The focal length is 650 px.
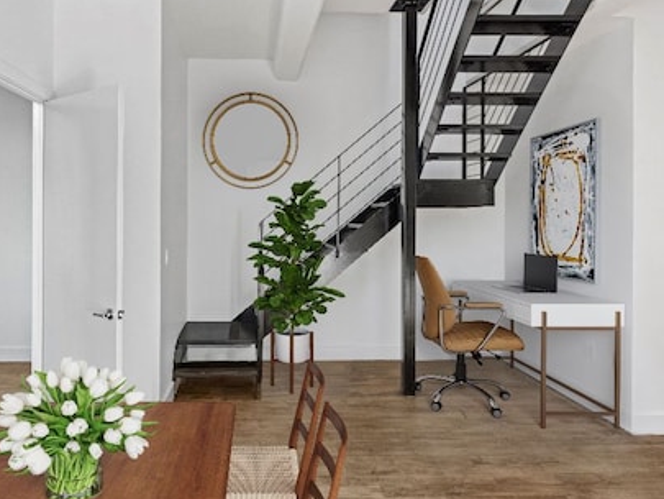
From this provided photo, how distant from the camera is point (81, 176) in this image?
3572 mm

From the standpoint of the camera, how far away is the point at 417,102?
504cm

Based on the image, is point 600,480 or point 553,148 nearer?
point 600,480

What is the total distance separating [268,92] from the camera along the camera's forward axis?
6063 millimetres

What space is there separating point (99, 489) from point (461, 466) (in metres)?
2.55

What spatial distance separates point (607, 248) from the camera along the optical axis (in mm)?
4626

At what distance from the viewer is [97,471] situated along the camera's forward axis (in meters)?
1.53

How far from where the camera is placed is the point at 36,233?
364 cm

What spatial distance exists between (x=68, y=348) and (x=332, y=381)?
95.9 inches

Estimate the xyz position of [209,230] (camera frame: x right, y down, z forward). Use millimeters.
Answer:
(-1161, -179, 6009)

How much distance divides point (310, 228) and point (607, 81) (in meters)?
2.31

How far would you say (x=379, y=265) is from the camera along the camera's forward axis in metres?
6.24

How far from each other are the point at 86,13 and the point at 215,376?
289 centimetres

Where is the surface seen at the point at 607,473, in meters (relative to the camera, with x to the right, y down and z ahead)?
(1.45, 1.19, 3.69)

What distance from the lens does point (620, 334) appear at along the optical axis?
4.39 m

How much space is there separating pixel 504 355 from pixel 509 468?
276 centimetres

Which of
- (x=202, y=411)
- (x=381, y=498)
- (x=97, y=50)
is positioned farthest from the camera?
(x=97, y=50)

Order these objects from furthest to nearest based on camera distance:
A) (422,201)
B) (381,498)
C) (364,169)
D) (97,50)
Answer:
1. (364,169)
2. (422,201)
3. (97,50)
4. (381,498)

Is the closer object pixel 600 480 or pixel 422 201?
pixel 600 480

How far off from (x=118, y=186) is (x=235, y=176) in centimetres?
263

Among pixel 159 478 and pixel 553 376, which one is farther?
pixel 553 376

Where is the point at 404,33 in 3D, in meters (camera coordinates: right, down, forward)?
(0.54, -1.65, 4.98)

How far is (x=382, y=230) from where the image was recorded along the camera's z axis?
5.32 meters
